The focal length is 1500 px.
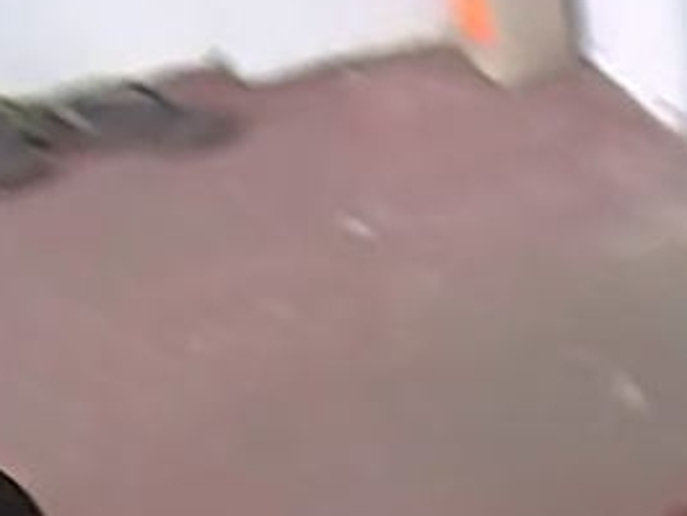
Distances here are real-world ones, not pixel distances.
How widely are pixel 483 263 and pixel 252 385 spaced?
0.769 ft

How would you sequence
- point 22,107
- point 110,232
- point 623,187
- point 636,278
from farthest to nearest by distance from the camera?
point 22,107 > point 110,232 > point 623,187 > point 636,278

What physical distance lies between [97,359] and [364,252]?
0.262m

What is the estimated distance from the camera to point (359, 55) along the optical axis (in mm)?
1888

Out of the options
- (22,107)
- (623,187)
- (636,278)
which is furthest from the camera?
(22,107)

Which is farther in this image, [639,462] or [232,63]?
[232,63]

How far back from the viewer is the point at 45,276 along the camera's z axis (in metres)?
1.525

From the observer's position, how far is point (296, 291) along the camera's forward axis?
4.468 feet

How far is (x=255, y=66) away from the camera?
1.997 metres

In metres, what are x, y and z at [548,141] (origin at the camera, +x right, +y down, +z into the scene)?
(0.210, -0.120, 1.545)

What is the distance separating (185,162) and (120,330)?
1.114ft

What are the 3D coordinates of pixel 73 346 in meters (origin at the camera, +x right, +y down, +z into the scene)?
(-0.241, 0.081, 1.394)

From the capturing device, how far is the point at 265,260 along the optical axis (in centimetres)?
143.0

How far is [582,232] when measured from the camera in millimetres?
1320

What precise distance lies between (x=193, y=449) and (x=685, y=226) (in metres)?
0.454

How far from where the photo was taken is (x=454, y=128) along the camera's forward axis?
163.9cm

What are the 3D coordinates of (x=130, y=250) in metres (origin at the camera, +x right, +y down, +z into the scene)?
(-0.204, -0.006, 1.502)

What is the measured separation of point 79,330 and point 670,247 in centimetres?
54.4

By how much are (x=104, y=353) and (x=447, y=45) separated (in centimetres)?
64.5

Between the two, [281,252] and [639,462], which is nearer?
[639,462]

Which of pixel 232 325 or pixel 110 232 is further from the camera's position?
pixel 110 232

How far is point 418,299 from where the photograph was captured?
4.350 ft

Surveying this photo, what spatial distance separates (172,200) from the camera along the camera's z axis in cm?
159.7
